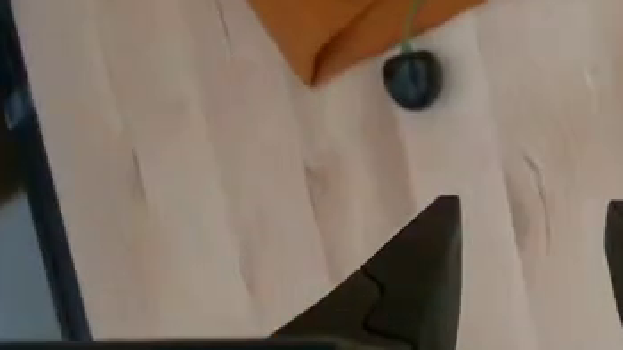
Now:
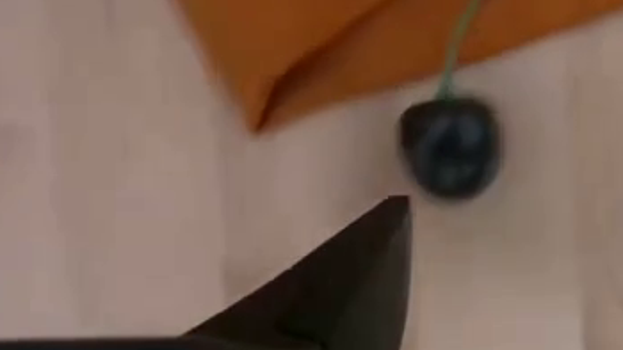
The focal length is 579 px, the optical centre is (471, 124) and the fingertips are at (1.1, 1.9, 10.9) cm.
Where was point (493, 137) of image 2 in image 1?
[434, 72]
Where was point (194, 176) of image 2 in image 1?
[280, 116]
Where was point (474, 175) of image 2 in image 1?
[426, 94]
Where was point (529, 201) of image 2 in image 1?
[462, 107]
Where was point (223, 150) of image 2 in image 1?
[293, 98]
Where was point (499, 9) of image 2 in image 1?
[431, 2]
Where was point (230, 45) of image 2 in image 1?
[290, 38]
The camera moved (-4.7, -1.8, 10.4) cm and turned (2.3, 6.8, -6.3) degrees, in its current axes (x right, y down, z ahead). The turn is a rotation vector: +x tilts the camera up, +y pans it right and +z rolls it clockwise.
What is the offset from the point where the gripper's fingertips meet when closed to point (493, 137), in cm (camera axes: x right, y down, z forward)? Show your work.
Same point in image 1: (434, 72)
Lens distortion: small
Corrected for the turn = (434, 72) rotated by (-2.3, -6.8, 6.3) degrees = (369, 87)
Shift in x = 369 − 493 = -124 px
Pixels from centre = 369 − 471 = -102 px
Depth = (focal length × move right − pixels from centre × move ahead) ÷ shift = (579 × (-4.7) − (-102) × 10.4) ÷ (-124) = (-2721.3 − (-1060.8)) ÷ (-124) = -1660.5 ÷ (-124) = 13.4 cm
Right of the camera = (x − centre x) × depth ÷ focal length = (493 − 471) × 13.4 ÷ 579 = 0.5 cm
Down from the camera = (y − centre y) × depth ÷ focal length = (137 − 124) × 13.4 ÷ 579 = 0.3 cm
Offset = (right, down, depth) − fingertips = (0.5, 0.3, 13.4) − (1.1, 1.9, 10.9) = (-0.6, -1.6, 2.5) cm
Between the fingers? no
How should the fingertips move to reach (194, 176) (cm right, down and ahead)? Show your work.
Same point in image 1: (280, 116)
Lens distortion: small
Corrected for the turn = (280, 116) rotated by (-2.3, -6.8, 6.3) degrees = (201, 114)
Shift in y = 114 − 176 = -62 px
Pixels from centre = 114 − 124 = -10 px
Depth = (focal length × move down − pixels from centre × move ahead) ÷ shift = (579 × (-1.8) − (-10) × 10.4) ÷ (-62) = (-1042.2 − (-104)) ÷ (-62) = -938.2 ÷ (-62) = 15.1 cm
Right of the camera = (x − centre x) × depth ÷ focal length = (194 − 471) × 15.1 ÷ 579 = -7.2 cm
Down from the camera = (y − centre y) × depth ÷ focal length = (176 − 124) × 15.1 ÷ 579 = 1.4 cm
Offset = (right, down, depth) − fingertips = (-7.2, 1.4, 15.1) − (1.1, 1.9, 10.9) = (-8.3, -0.5, 4.2) cm
Between the fingers? no
